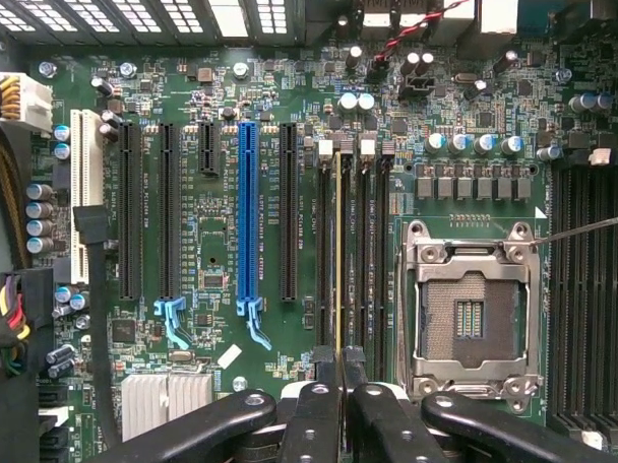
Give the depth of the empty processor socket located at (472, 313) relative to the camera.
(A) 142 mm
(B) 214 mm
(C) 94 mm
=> (B) 214 mm
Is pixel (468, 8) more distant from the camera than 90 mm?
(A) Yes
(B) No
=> (A) Yes
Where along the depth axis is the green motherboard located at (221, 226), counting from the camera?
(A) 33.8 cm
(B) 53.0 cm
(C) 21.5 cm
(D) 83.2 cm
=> (C) 21.5 cm
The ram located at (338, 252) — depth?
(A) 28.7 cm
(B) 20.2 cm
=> (B) 20.2 cm
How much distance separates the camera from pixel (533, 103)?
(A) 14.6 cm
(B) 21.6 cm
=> (B) 21.6 cm
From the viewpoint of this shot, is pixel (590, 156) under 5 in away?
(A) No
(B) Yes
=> (A) No
